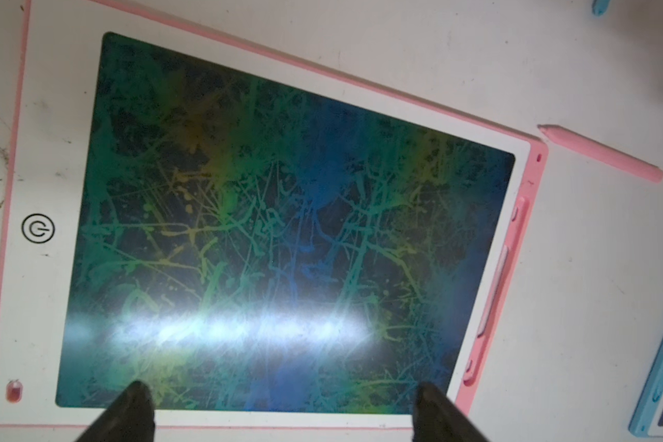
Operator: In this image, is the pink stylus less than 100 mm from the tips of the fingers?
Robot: No.
